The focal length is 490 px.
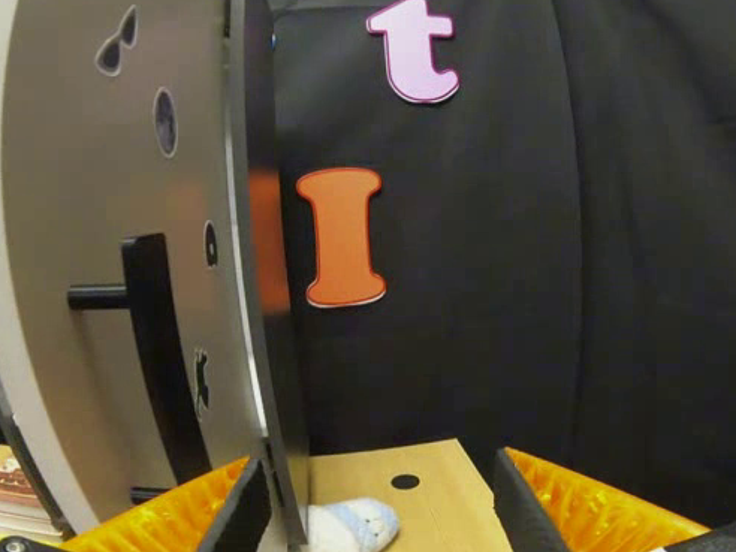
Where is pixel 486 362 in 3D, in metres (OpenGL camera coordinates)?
(0.283, -0.238, -1.107)

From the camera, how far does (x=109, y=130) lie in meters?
0.19

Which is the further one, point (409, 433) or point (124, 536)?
point (409, 433)

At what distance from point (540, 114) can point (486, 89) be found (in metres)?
0.14

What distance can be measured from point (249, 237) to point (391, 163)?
613 mm

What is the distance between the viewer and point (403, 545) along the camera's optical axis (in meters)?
0.69

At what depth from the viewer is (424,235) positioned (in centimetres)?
105.1

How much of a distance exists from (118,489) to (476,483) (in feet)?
2.83

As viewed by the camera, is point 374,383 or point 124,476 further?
point 374,383

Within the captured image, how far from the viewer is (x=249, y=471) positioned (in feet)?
0.45

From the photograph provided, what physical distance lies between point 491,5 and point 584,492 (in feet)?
4.03

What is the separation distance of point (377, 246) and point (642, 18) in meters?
0.81

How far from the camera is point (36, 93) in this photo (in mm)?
122

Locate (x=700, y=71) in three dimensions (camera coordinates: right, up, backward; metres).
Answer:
(0.592, 0.398, -0.624)

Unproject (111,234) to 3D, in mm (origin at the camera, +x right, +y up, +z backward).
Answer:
(-113, 19, -190)

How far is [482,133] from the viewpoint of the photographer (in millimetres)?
1028

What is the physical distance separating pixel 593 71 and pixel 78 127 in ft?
3.53

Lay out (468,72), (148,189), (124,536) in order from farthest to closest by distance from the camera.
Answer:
(468,72)
(148,189)
(124,536)

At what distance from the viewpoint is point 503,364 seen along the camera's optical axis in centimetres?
110.5

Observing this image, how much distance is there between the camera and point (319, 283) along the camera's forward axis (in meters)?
1.05

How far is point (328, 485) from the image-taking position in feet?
3.05

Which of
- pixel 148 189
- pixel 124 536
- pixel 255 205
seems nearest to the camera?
pixel 124 536

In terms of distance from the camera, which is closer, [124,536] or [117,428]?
[124,536]
